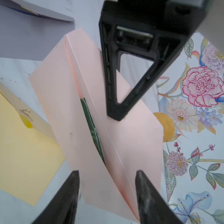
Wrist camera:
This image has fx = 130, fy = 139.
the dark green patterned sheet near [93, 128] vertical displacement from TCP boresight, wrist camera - 1.1 cm up
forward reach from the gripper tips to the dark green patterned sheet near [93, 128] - 4.7 cm
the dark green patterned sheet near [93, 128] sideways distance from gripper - 1.5 cm to the left
